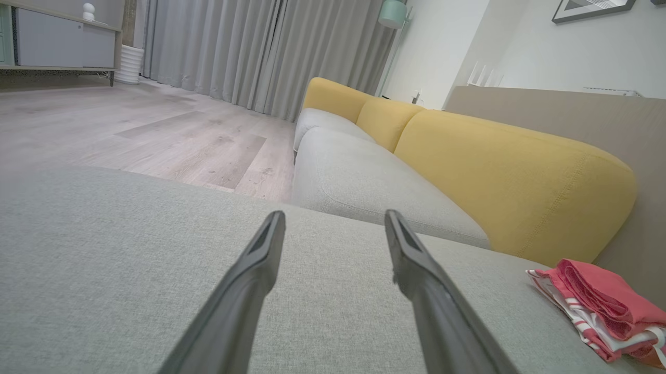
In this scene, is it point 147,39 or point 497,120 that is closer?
point 497,120

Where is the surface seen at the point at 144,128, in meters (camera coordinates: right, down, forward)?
(-1.178, -0.439, 1.563)

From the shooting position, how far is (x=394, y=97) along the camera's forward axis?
9.276 feet

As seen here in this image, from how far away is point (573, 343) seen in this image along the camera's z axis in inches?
12.05

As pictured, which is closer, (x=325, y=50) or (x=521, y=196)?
(x=521, y=196)

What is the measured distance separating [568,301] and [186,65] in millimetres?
4078

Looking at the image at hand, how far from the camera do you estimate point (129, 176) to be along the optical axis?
37.2 centimetres

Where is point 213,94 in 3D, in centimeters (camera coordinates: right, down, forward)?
(-159.4, -139.8, 337.3)

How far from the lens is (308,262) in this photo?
0.291 metres

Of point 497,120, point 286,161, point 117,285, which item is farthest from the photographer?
point 286,161

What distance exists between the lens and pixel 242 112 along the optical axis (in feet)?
10.069

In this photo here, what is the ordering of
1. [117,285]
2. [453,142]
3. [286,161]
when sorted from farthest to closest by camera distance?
[286,161] → [453,142] → [117,285]

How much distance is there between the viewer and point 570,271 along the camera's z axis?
0.376 meters

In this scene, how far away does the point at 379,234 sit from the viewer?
431 mm

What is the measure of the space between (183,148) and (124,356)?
157.1 centimetres

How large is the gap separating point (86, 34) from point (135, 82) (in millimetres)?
878

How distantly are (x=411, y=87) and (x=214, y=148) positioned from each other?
1.903 m

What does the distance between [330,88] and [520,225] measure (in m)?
2.411

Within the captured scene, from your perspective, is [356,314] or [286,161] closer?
[356,314]

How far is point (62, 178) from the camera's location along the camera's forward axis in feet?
1.026

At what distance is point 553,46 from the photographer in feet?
4.516

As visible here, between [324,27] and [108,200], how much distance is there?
12.065 feet

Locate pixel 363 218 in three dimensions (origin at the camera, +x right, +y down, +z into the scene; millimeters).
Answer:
(78, 51, 631)
